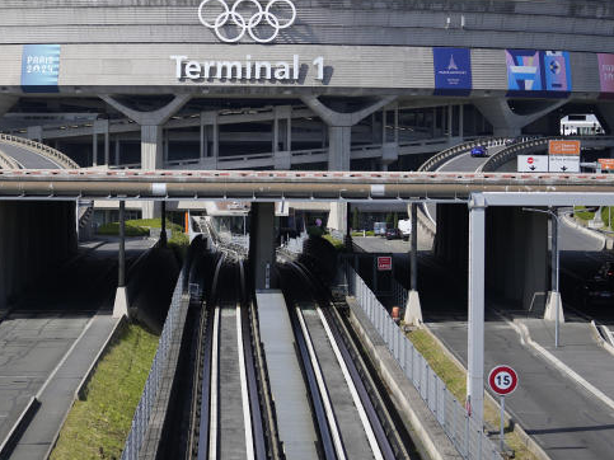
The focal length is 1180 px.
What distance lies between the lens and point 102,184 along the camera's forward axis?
61388mm

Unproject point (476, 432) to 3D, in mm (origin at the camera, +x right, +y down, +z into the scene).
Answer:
(4920, 5901, 34670)

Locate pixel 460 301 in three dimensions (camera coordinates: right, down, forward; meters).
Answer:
(9.12, 4.25, 70.30)

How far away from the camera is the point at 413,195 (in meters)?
59.4

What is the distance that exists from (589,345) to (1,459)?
30670mm

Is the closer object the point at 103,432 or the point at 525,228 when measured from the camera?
the point at 103,432

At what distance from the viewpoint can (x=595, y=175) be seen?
62510 millimetres

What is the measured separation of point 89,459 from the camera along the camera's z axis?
35.8m

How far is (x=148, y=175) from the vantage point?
6476 cm

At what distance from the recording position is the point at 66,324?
59523mm

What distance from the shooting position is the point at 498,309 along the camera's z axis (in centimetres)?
6583

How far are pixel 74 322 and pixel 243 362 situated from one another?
10172mm

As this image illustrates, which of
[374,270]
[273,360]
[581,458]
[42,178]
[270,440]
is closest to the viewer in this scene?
[581,458]

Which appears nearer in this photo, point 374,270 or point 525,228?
point 525,228

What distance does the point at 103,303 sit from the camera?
6658 cm

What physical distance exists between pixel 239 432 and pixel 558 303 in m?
22.0

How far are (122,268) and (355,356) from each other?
13538mm

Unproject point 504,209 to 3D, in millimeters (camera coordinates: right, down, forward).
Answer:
(11873, -1272, 71283)

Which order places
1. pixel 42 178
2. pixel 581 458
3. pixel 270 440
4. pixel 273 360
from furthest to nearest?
pixel 42 178
pixel 273 360
pixel 270 440
pixel 581 458

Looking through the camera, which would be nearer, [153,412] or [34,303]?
[153,412]

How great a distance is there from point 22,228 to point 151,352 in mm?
16345

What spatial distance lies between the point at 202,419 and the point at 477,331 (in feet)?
35.8

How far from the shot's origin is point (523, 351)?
5375 centimetres
